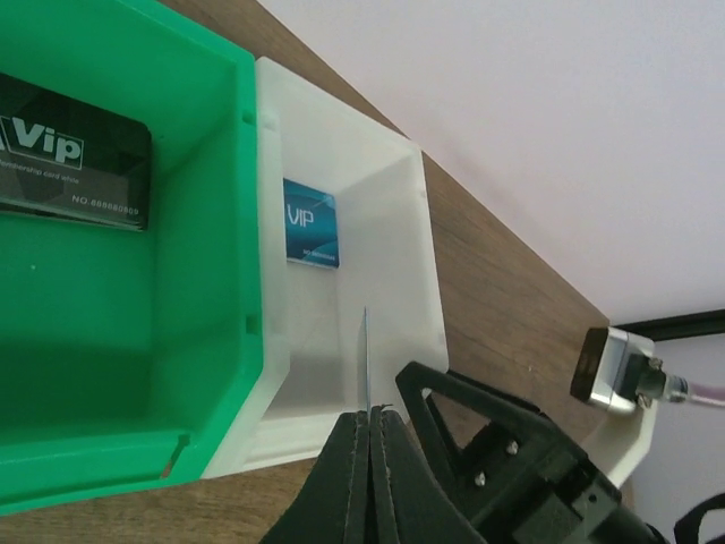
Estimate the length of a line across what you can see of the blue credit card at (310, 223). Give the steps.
Actual size ≈ 5.2 cm
Endpoints: (309, 187), (313, 263)
Size in pixels = √((313 − 309)² + (263 − 187)²) = 76 px
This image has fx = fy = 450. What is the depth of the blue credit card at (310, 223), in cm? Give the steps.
Depth = focal length × actual size / size in pixels = 450 × 5.2 / 76 = 30.8 cm
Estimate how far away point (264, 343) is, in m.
0.165
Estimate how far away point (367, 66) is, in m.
0.370
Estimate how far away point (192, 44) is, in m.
0.175
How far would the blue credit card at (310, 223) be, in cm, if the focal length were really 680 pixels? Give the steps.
Depth = focal length × actual size / size in pixels = 680 × 5.2 / 76 = 46.5 cm
